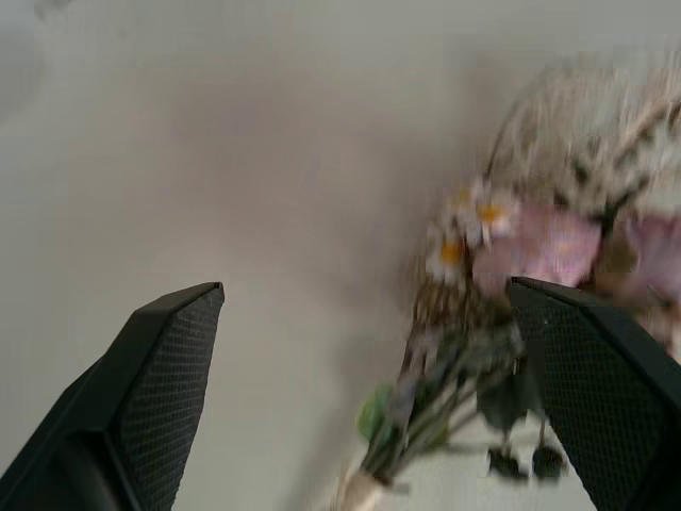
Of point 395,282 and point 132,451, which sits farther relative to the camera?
point 395,282

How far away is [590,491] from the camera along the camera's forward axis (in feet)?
0.23

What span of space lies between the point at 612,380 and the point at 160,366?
0.235ft

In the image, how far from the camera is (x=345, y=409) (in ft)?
0.62

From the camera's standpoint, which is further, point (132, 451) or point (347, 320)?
point (347, 320)

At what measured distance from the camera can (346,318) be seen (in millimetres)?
203

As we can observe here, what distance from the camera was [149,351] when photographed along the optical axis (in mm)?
66

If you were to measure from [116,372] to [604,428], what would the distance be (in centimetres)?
7.7

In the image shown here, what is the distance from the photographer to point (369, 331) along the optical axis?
0.20 metres

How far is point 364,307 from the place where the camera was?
20.6cm

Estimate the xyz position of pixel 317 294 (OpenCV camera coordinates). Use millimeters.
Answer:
(-8, 19, 206)

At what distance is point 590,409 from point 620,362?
1.2 centimetres

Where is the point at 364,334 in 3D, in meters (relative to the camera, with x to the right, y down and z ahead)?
(0.014, 0.038, 0.202)

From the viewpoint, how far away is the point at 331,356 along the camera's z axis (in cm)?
19.7

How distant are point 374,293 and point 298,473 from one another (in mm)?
88

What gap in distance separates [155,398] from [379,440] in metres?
0.13

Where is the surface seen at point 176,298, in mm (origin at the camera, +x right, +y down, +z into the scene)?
(-31, 9, 84)

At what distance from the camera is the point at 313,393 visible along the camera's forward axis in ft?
0.63

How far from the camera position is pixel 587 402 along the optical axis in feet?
0.24
